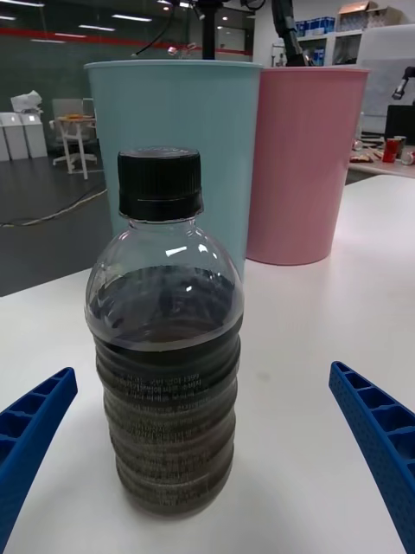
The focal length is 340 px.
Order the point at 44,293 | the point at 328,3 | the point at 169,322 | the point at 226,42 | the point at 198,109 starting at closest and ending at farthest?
the point at 169,322
the point at 198,109
the point at 44,293
the point at 328,3
the point at 226,42

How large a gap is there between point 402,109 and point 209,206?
224.4 centimetres

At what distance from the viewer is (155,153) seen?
12.0 centimetres

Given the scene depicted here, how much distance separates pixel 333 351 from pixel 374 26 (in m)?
7.376

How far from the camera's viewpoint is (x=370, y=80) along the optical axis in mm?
5361

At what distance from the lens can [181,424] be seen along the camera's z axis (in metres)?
0.146

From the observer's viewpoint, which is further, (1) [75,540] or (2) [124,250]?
(1) [75,540]

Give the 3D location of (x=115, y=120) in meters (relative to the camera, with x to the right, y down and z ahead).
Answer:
(-0.075, -0.131, 0.279)

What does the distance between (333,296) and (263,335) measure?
0.111 m

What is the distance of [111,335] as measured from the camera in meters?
0.131

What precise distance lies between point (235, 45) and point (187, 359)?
27.904 ft

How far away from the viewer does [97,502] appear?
0.614 feet

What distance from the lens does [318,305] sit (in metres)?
0.360

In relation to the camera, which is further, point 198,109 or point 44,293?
point 44,293

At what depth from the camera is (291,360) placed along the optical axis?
0.287 meters

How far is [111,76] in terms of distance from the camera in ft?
0.853

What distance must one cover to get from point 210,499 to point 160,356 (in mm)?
108

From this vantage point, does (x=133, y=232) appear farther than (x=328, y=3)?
No

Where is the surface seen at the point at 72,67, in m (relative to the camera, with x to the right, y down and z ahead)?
(-2.337, -3.692, 5.862)

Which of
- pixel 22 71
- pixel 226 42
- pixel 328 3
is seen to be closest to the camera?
pixel 22 71

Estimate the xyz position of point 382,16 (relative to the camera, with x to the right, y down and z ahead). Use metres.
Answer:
(2.930, -4.353, 5.579)

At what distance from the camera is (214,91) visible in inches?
10.29

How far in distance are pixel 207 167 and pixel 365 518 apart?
261mm
